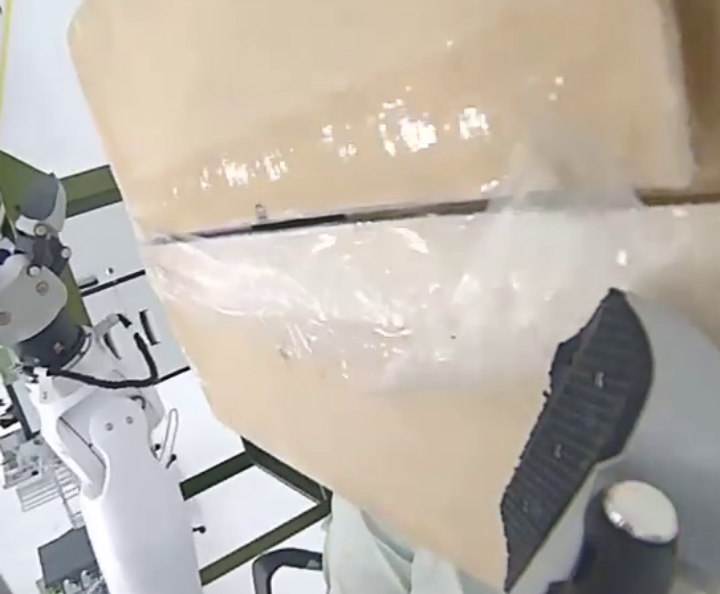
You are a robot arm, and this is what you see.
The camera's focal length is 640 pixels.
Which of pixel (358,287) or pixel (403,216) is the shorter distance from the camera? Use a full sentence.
Between pixel (358,287) and pixel (403,216), the one closer to the camera is pixel (403,216).
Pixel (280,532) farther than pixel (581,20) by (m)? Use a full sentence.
The extra depth of pixel (280,532) over pixel (581,20) is 0.905 metres.
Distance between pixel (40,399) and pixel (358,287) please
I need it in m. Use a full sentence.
The segment joining pixel (40,399) and pixel (358,287) has a length of 0.413 metres.
